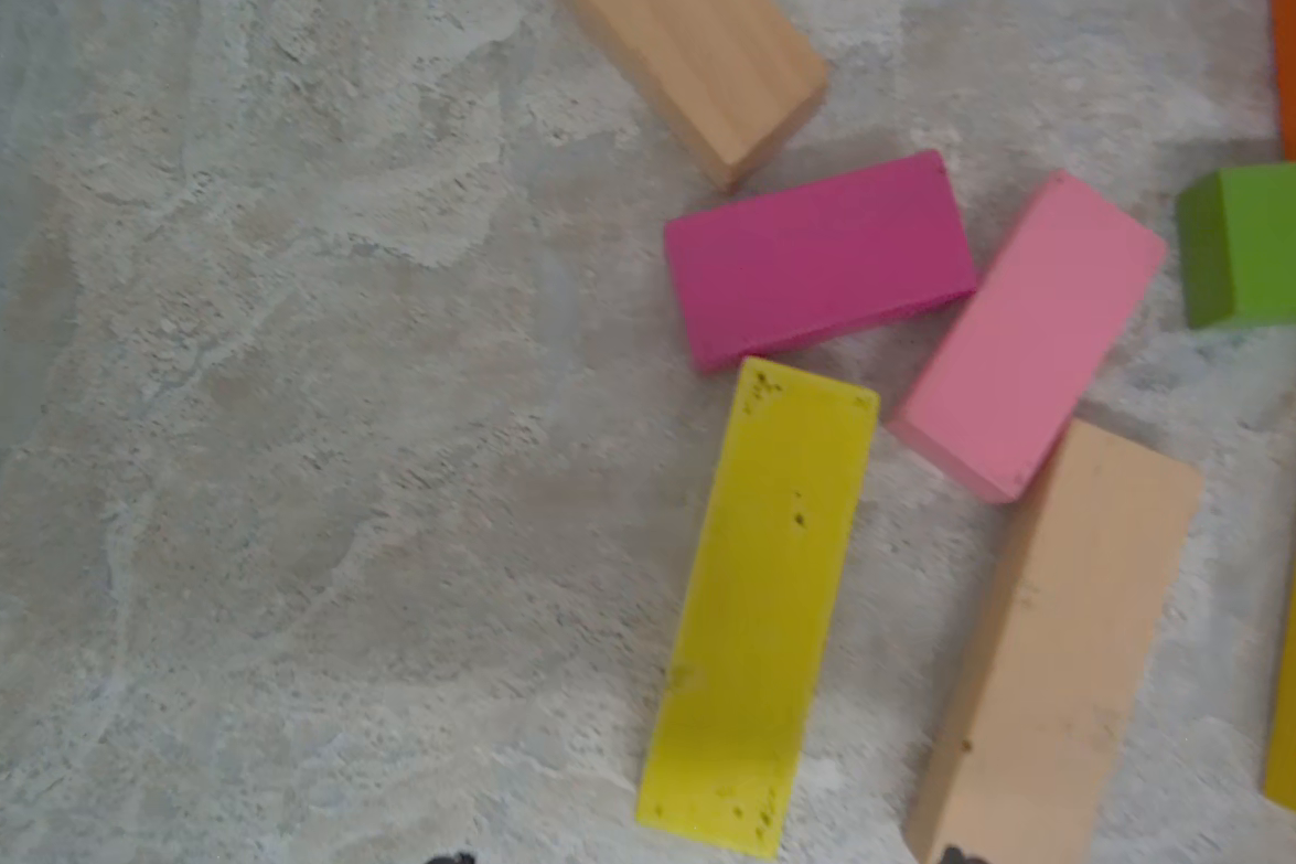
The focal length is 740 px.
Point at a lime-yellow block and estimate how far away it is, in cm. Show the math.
Location: (762, 606)
Opposite edges: (687, 591), (830, 625)
Size in pixels = √((830 − 687)² + (625 − 591)²) = 147 px
True size ≈ 2.8 cm
Distance from the camera = focal length × true size ÷ size in pixels = 740 × 2.8 ÷ 147 = 14.1 cm
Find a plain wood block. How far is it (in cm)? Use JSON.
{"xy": [1054, 667], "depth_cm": 14.1}
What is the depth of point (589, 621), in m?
0.152
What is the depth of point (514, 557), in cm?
15.3
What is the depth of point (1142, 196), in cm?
16.0
